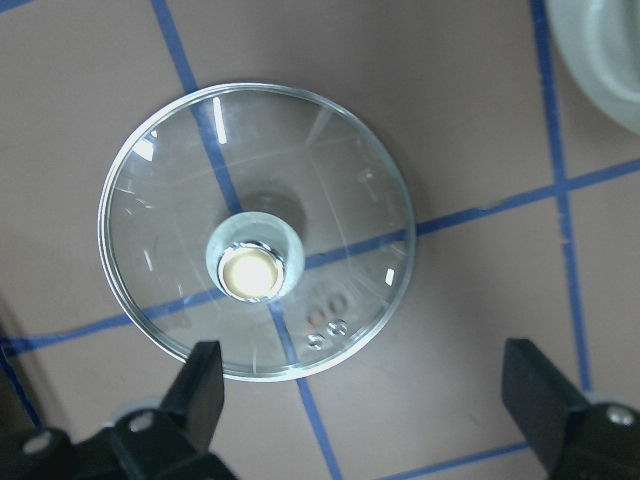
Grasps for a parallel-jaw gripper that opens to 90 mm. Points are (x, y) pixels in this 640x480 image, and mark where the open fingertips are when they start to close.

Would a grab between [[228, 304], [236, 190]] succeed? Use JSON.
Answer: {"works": true}

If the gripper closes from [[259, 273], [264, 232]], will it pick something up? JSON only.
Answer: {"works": false, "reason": "too_narrow"}

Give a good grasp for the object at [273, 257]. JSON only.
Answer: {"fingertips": [[201, 288], [301, 218]]}

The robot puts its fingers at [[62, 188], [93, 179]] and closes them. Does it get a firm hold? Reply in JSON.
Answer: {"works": false, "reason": "misses"}

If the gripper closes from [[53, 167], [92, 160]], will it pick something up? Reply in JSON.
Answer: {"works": false, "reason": "misses"}

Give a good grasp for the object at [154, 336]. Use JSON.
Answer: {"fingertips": [[99, 279], [134, 271]]}

